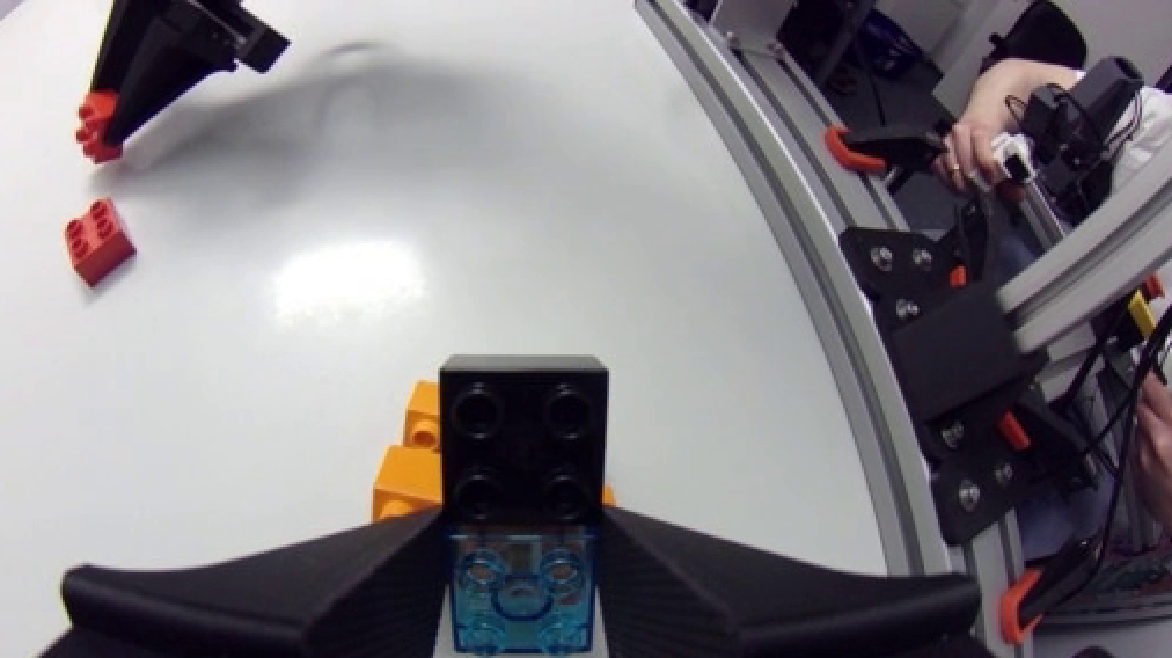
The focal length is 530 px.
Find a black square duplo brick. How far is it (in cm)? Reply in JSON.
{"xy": [524, 404], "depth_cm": 10.4}
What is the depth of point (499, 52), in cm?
29.1
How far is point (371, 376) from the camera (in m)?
0.20
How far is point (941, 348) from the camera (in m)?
0.17
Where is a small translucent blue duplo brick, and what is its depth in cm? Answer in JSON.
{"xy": [524, 568], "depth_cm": 10.2}
